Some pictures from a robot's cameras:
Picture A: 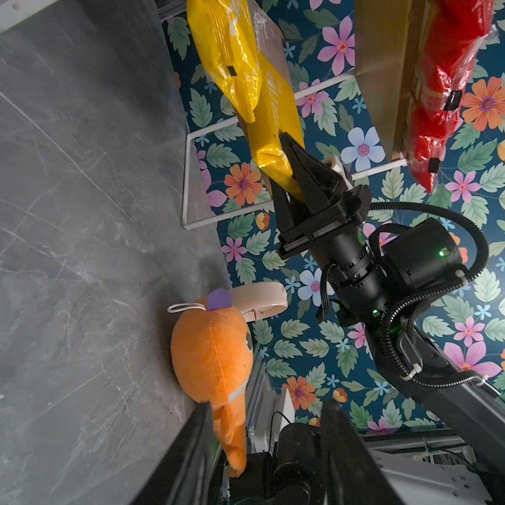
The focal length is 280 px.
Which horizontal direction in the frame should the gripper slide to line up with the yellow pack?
Left.

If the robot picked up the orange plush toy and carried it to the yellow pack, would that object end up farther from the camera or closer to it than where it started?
Closer.

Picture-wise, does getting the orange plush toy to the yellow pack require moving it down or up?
Up.

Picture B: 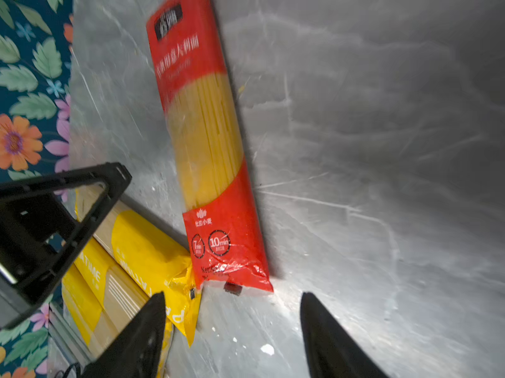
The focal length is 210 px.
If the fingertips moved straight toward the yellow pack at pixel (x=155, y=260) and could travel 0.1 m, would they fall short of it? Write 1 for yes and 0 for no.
1

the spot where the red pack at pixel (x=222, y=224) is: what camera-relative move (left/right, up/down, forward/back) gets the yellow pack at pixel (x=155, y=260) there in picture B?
0.076 m to the right, 0.046 m up, 0.049 m back.

